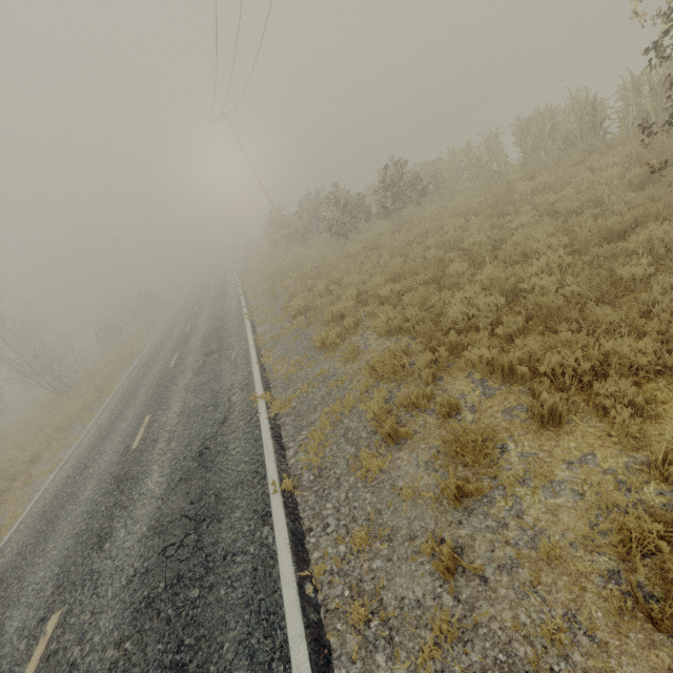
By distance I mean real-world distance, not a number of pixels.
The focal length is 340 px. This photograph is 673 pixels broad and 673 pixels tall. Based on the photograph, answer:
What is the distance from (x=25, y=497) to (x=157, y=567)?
9.36m

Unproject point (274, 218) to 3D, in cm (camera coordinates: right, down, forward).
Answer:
(-577, -1110, 3158)

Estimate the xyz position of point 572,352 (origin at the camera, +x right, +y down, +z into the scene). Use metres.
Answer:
(3.00, 0.21, 4.28)

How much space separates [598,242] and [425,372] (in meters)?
4.45

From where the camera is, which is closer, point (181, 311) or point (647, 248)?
point (647, 248)

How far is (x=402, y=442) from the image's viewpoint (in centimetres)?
481

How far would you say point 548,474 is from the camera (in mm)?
3449

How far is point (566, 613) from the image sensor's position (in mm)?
2574

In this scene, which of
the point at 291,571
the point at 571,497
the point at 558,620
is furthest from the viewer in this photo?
the point at 291,571

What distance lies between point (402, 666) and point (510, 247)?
24.7ft

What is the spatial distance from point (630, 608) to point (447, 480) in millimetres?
1591

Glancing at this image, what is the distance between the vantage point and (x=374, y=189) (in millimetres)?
18203

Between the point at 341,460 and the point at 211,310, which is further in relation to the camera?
the point at 211,310

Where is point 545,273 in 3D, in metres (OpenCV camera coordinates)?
(3.56, -1.07, 5.74)

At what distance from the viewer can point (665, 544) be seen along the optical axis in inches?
83.9

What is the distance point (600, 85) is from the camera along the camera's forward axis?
922 inches

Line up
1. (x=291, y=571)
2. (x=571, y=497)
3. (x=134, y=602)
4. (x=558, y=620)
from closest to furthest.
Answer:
(x=558, y=620) < (x=571, y=497) < (x=291, y=571) < (x=134, y=602)

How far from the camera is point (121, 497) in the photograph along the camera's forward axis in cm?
688

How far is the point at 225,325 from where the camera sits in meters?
15.8

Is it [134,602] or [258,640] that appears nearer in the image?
[258,640]

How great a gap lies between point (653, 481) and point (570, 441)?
73 centimetres
